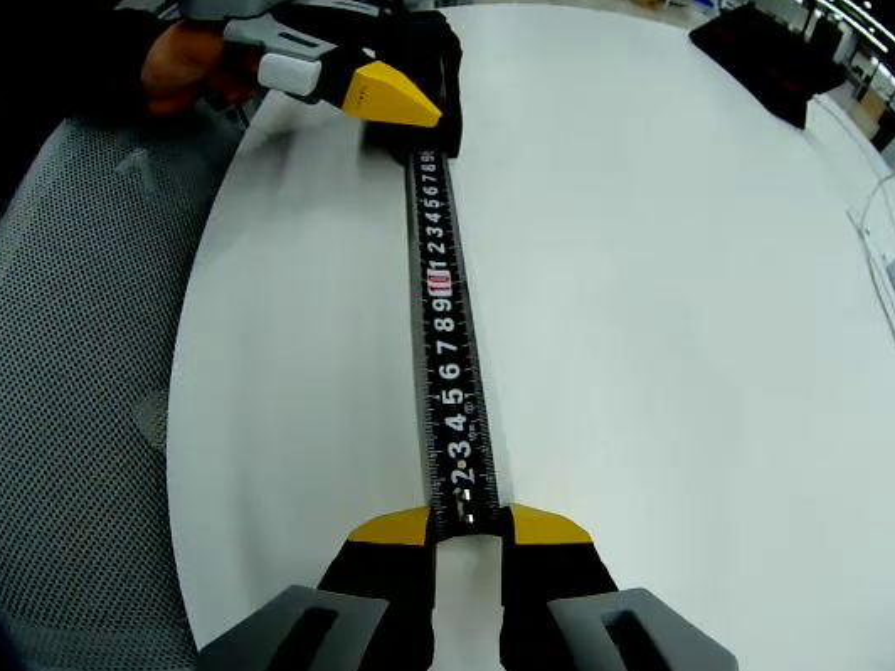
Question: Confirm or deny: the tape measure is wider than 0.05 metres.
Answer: No.

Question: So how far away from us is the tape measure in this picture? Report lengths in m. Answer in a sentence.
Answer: The camera's distance to the tape measure comes out to 0.107 metres.

